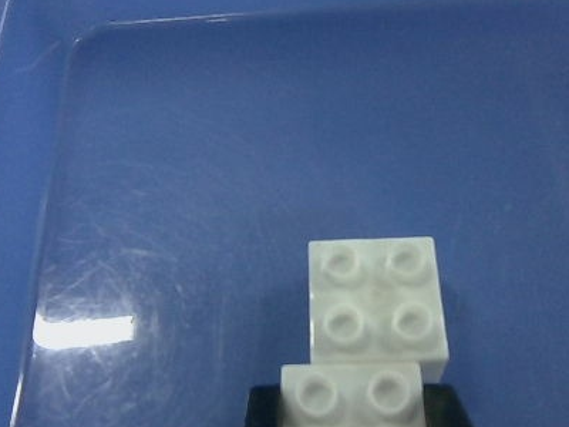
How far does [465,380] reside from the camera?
0.169 meters

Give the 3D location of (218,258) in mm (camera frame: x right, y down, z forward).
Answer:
(-19, 13, 191)

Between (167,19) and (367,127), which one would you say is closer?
(367,127)

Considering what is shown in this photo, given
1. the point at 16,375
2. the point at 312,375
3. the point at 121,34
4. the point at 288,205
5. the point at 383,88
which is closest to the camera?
the point at 312,375

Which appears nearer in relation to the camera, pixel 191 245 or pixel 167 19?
pixel 191 245

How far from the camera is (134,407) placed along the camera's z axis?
0.171 meters

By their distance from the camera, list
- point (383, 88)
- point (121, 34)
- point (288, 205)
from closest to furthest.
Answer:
point (288, 205) < point (383, 88) < point (121, 34)

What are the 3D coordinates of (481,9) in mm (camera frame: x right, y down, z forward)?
(71, -74, 236)

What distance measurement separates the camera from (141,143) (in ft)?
0.702

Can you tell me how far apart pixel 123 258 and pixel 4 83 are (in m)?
0.066

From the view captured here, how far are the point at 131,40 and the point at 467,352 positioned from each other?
0.513 feet

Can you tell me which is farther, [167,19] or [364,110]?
[167,19]

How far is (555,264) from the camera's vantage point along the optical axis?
0.183 meters

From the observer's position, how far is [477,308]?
0.585ft

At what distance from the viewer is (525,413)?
0.164 meters

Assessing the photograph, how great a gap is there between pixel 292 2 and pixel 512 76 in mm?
82

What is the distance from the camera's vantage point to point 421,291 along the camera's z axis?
16.0 centimetres

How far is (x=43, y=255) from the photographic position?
0.195m

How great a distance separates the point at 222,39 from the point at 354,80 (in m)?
0.051

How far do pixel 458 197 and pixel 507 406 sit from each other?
6.2cm

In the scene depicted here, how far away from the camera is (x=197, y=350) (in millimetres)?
177

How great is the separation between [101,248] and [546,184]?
5.25 inches

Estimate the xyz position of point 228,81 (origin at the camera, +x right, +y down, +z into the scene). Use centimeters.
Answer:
(-1.9, -4.5, 22.5)
